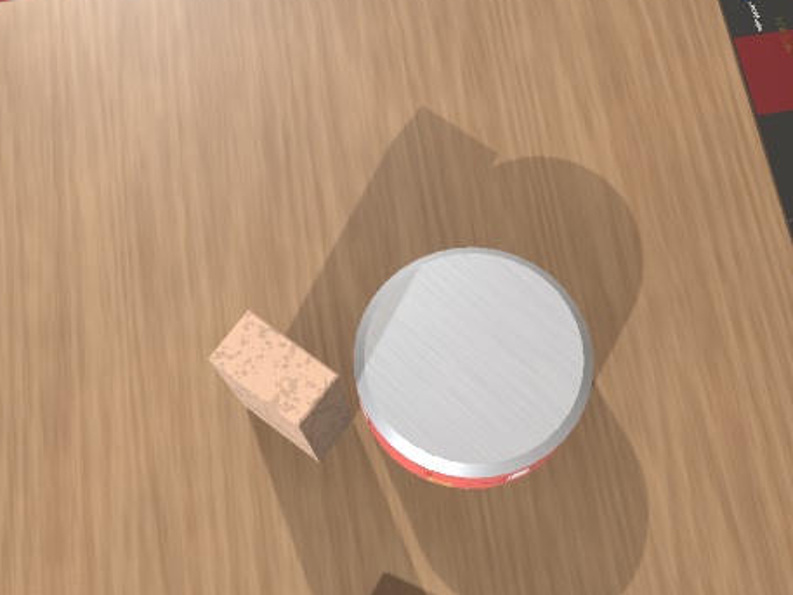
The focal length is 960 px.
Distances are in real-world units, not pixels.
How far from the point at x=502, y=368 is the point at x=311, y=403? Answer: about 2.9 inches
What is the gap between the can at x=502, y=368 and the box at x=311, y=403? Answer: about 0.2 inches
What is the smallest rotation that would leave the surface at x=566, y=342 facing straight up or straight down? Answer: about 0°
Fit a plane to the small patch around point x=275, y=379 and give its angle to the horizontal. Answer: about 0°
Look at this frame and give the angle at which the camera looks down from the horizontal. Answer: about 71°
